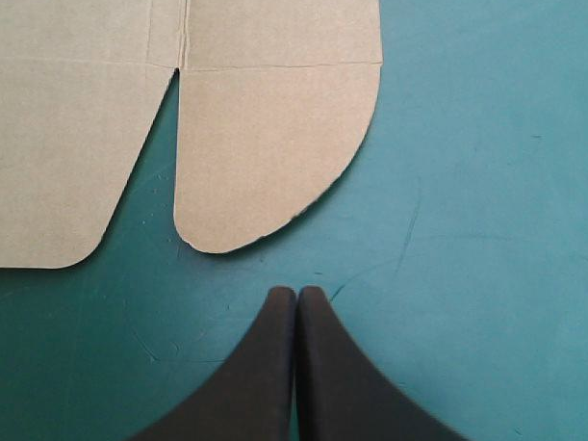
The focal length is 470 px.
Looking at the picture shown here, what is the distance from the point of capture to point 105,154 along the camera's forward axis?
0.711 ft

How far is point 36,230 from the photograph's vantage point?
209 millimetres

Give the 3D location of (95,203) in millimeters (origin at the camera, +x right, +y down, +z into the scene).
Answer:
(-88, -8, 211)

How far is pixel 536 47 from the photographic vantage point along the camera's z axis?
225 millimetres

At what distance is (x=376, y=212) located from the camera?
20.8 centimetres

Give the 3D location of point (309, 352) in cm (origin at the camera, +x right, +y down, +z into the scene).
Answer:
(0.3, 2.4, 9.0)

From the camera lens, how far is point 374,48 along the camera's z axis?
0.223 metres

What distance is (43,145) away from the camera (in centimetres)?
21.9

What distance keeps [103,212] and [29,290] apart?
1.73 inches

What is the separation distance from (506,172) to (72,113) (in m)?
0.200

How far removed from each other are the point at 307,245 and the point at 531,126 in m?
0.115

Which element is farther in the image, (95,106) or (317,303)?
(95,106)

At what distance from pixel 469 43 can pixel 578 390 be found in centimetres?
15.7

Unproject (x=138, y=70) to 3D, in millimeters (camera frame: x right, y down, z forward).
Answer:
(-75, -72, 227)

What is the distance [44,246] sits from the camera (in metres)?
0.208

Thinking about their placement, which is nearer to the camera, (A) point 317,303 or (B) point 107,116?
(A) point 317,303

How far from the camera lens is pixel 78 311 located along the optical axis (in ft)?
0.663

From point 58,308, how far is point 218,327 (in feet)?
0.225

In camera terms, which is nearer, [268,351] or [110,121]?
[268,351]

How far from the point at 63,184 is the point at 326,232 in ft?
0.395

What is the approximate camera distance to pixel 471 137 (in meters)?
0.216
